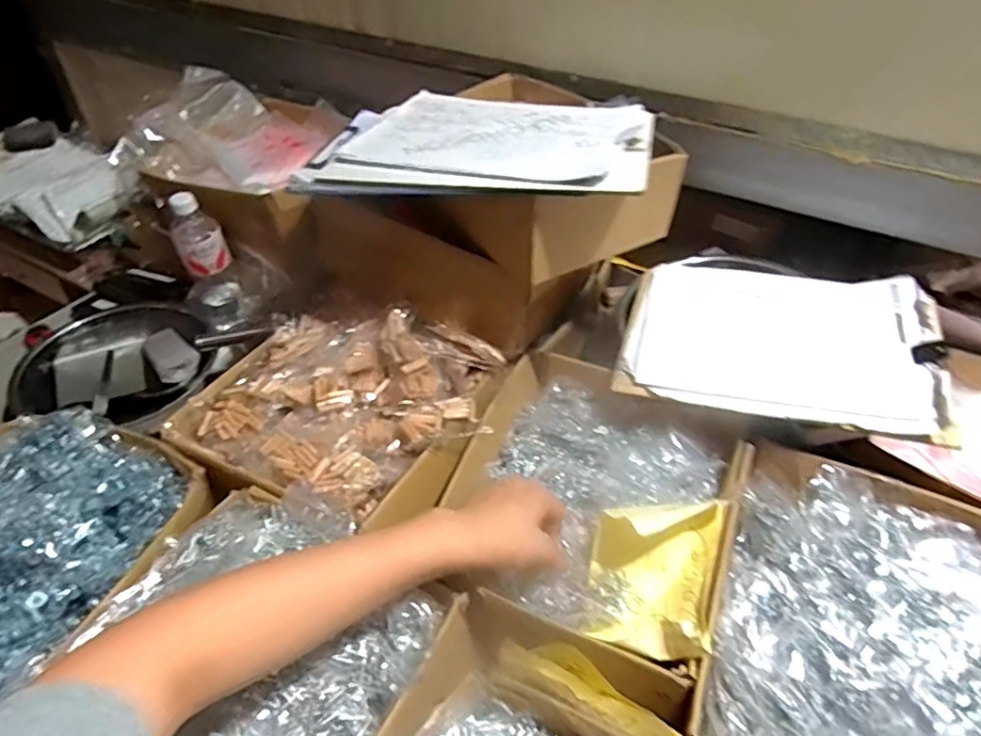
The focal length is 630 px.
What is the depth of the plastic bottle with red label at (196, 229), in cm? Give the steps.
Edges: (179, 191), (213, 276)
True size ≈ 12.5 cm
Size in pixels = √((213 − 179)² + (276 − 191)²) = 92 px
Distance = focal length × true size ÷ size in pixels = 630 × 12.5 ÷ 92 = 85.6 cm
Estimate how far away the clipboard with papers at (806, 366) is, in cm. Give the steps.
Edges: (622, 335), (951, 379)
True size ≈ 37.3 cm
Size in pixels = √((951 − 622)² + (379 − 335)²) = 332 px
Distance = focal length × true size ÷ size in pixels = 630 × 37.3 ÷ 332 = 70.8 cm
